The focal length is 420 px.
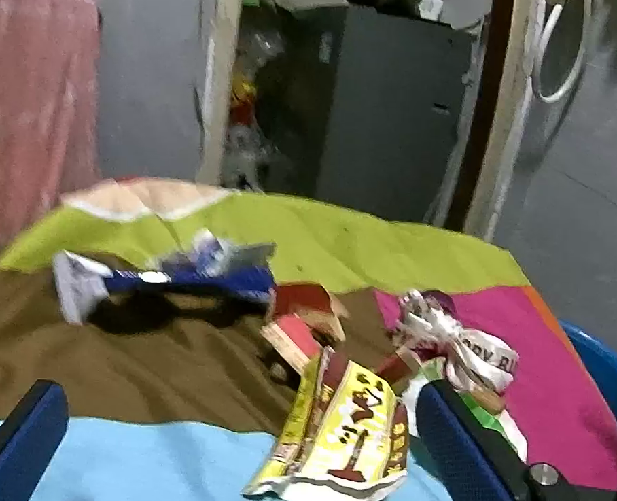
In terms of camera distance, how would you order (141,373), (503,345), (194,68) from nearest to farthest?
(141,373) → (503,345) → (194,68)

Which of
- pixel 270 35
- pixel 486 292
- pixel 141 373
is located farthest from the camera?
pixel 270 35

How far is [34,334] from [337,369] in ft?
0.54

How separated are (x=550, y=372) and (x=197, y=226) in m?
0.33

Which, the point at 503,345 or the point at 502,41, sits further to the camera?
the point at 502,41

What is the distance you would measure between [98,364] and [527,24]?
1.09 metres

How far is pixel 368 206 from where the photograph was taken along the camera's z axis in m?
1.35

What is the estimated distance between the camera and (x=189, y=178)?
31.14 inches

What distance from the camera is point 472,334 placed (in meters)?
0.25

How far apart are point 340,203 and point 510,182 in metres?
0.54

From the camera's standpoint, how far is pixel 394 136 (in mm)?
1268

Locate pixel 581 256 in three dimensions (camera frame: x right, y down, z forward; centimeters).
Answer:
(66.1, 0.8, 84.5)

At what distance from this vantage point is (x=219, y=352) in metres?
0.23

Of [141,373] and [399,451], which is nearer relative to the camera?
[399,451]

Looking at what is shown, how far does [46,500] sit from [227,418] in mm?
93

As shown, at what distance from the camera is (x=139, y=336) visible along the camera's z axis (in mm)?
226

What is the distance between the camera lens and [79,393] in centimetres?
17.3

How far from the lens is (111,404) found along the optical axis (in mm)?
173

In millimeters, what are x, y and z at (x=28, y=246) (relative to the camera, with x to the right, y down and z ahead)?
(-196, -4, 246)

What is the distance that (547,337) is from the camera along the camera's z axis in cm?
31.5

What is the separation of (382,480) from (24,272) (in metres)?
0.24

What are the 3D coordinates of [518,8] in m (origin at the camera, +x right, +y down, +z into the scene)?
(0.553, -0.596, 0.819)

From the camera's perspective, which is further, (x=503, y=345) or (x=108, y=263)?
(x=108, y=263)
